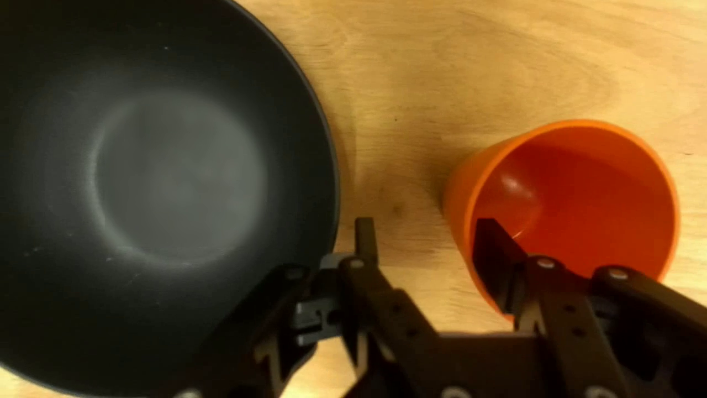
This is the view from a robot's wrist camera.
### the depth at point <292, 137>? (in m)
The depth is 0.194 meters.

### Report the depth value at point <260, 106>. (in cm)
Close to 20.3 centimeters.

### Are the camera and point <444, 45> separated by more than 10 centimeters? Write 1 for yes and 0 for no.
1

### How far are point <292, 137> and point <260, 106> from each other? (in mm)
Estimated: 25 millimeters.

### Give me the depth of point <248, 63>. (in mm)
181 millimeters or so.

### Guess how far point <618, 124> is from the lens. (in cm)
It's about 22.5 centimeters away.

